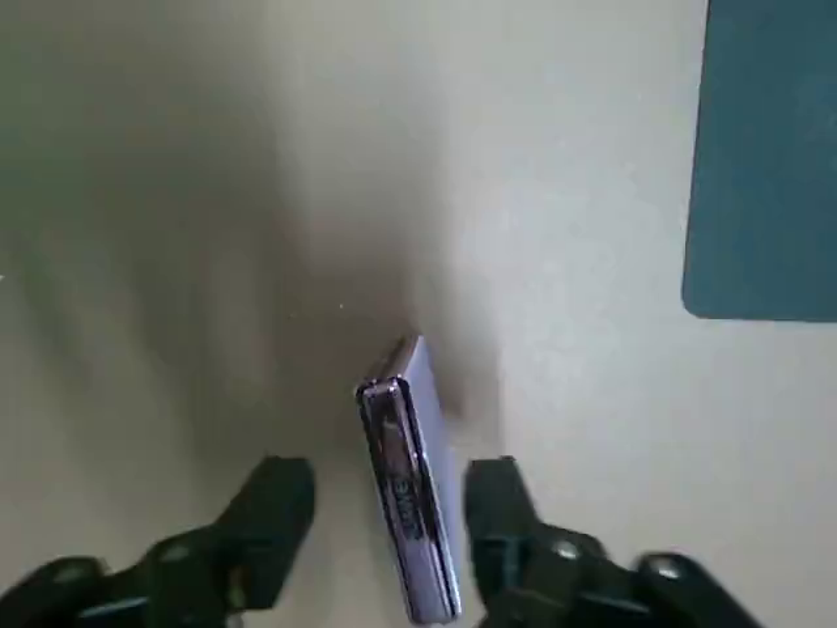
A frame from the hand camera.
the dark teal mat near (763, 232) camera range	211 mm
